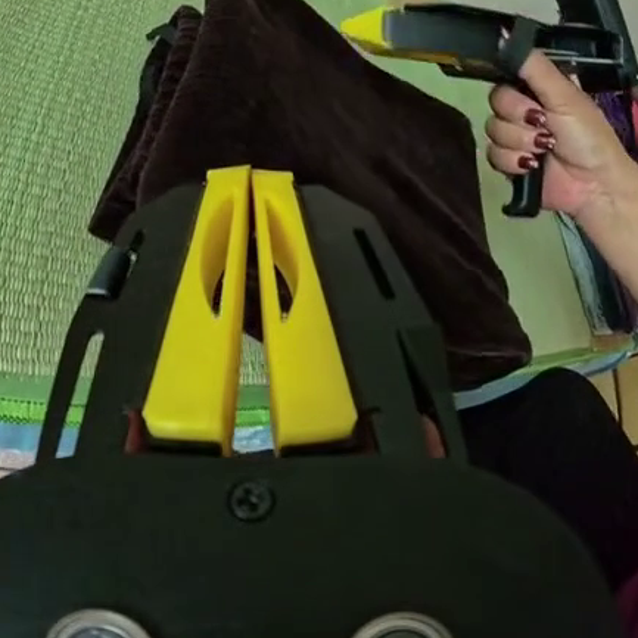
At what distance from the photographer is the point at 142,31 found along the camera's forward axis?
1.294 ft

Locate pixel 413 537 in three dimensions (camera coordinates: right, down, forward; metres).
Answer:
(0.014, 0.032, 0.057)

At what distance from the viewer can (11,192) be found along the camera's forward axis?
280 mm

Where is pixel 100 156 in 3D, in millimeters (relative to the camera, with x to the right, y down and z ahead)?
(-212, -149, 343)

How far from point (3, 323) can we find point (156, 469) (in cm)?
30.2

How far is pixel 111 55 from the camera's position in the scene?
362 mm

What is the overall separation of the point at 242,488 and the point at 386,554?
0.073ft

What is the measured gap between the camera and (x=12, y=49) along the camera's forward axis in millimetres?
281

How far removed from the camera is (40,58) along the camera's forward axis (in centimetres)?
30.4

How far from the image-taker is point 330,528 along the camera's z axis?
57mm

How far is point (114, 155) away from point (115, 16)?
209mm

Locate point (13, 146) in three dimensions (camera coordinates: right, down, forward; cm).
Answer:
(-27.5, -14.0, 28.4)

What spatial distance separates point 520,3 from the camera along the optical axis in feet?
4.403

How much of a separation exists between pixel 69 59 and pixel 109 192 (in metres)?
0.193

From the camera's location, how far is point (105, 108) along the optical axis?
35.2cm

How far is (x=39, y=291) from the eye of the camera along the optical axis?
0.290 metres
